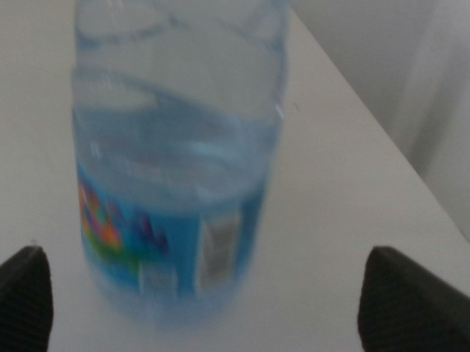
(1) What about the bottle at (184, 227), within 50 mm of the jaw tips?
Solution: yep
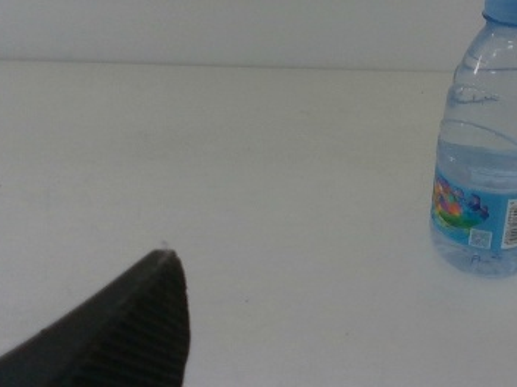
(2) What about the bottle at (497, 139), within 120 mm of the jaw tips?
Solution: nope
